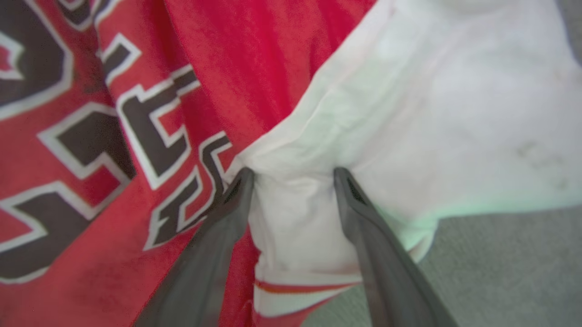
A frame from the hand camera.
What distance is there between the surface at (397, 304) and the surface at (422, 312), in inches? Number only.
0.2

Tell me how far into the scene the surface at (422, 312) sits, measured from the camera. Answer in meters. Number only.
0.052

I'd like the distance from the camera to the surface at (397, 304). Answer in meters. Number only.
0.055

